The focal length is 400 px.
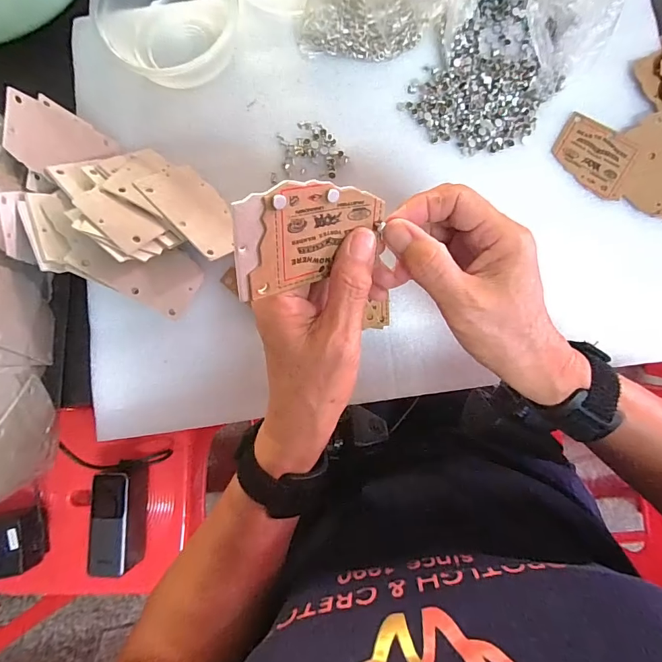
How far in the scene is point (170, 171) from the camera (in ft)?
1.054

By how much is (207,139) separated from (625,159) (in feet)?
1.181

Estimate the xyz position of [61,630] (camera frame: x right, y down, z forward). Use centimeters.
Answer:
(-67.7, 74.5, 115.1)

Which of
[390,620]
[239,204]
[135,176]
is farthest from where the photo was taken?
[135,176]

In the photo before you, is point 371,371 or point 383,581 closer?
point 383,581

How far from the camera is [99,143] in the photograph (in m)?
0.331

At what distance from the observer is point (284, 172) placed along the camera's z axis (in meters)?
0.335

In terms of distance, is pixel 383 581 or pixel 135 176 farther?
pixel 135 176

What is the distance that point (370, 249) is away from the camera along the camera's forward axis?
0.215m

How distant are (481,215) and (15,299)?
317 millimetres

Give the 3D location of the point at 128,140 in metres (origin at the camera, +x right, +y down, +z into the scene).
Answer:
(-0.176, -0.171, 0.349)

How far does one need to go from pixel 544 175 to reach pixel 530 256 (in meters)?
0.168

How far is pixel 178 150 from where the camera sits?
0.346 metres

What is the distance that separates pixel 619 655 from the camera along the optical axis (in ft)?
0.561

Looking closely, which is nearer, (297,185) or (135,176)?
(297,185)

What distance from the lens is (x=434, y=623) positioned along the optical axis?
20.4 centimetres

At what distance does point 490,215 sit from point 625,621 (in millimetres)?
195

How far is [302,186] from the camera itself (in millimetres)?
187

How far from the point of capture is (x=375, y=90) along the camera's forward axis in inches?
13.00

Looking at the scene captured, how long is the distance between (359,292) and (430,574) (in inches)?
6.45

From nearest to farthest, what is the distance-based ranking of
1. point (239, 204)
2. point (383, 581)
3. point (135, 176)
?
point (239, 204) < point (383, 581) < point (135, 176)

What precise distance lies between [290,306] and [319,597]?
0.549 ft

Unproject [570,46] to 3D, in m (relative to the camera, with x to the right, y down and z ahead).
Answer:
(0.195, -0.232, 0.292)
